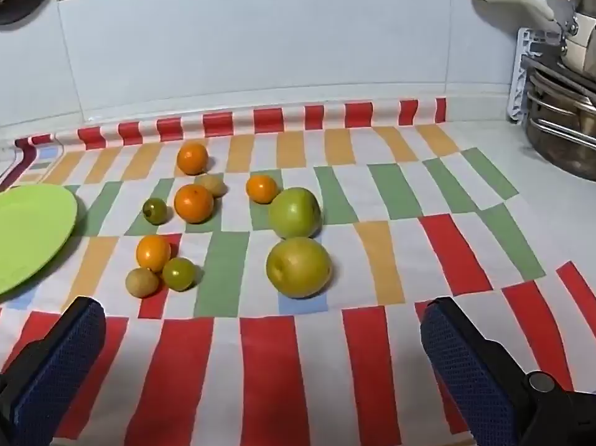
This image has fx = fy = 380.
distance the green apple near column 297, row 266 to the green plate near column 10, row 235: 35.0 cm.
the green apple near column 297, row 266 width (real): 4.7 cm.
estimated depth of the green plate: 39.1 cm.
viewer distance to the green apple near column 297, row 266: 28.2 cm.
